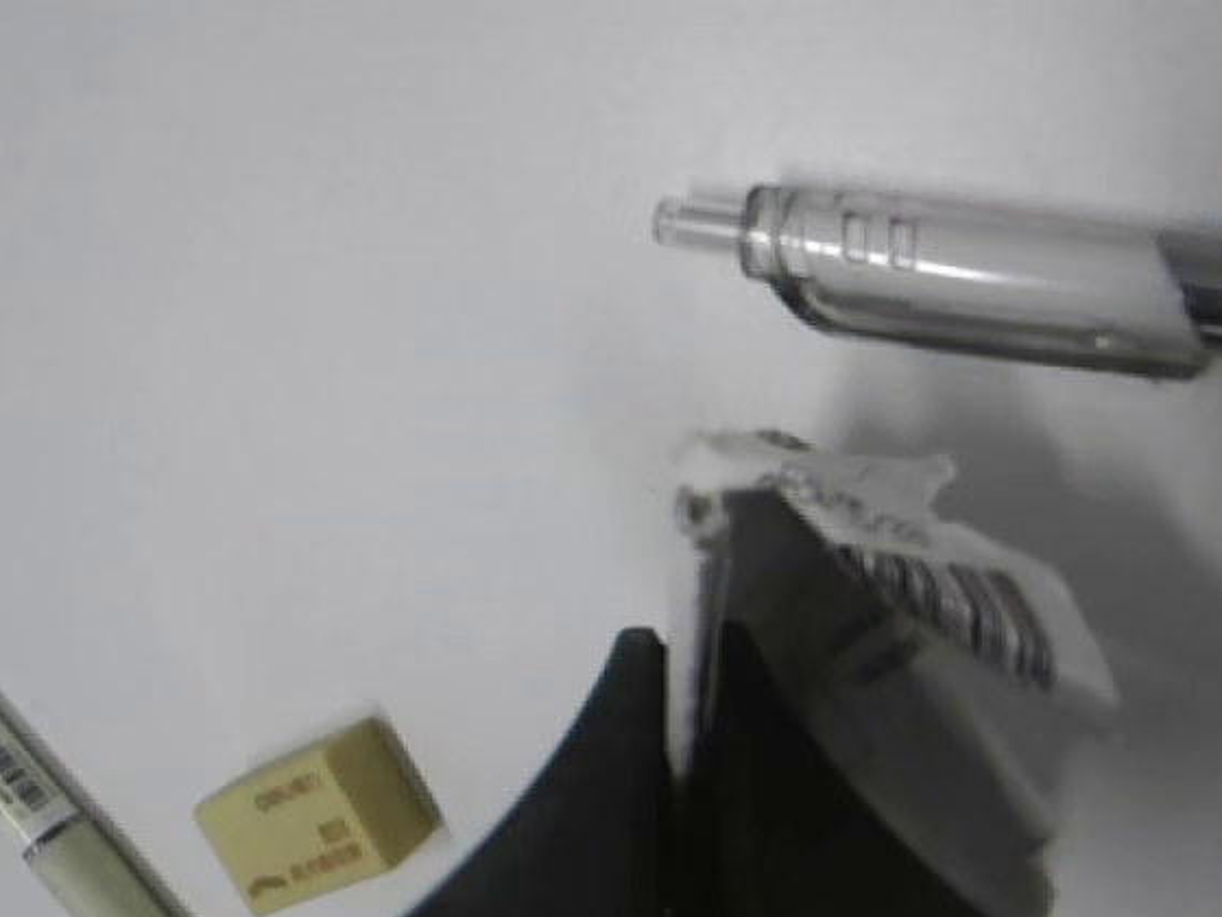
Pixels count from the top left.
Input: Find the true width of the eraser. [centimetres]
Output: 2.2
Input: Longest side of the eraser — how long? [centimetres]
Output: 3.4
